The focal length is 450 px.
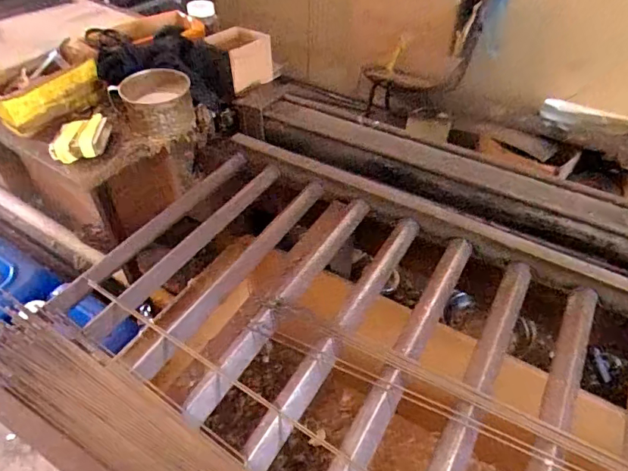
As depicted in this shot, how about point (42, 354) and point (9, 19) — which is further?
point (9, 19)

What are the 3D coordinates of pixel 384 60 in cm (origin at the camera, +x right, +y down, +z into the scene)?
(32.4, -80.5, 206.6)

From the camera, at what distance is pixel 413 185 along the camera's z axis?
874mm

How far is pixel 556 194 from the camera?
770mm

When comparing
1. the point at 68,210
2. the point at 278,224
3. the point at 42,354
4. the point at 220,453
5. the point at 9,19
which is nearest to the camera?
the point at 220,453

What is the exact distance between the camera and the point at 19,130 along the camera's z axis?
892mm

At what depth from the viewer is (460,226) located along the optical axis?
75.5 cm

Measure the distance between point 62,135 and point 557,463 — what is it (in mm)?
961

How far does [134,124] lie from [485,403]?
31.09 inches

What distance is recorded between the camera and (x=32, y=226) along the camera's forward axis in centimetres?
146.5

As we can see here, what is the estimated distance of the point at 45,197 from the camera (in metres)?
1.476

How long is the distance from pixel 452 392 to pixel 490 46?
63.93 inches

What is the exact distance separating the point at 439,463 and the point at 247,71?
33.07 inches

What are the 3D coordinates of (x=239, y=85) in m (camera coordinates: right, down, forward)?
(-0.170, -0.341, 1.025)

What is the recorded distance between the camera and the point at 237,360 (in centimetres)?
60.9

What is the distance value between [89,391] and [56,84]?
26.14 inches

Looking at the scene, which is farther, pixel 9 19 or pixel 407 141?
pixel 9 19

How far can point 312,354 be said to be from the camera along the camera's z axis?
0.609 metres

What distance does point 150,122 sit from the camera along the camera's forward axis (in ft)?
2.895

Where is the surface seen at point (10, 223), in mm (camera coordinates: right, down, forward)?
(-1019, -42, 1527)

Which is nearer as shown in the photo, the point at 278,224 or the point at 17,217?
the point at 278,224

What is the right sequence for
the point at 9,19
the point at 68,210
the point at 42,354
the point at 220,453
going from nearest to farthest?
the point at 220,453 < the point at 42,354 < the point at 9,19 < the point at 68,210

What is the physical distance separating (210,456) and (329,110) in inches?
28.60
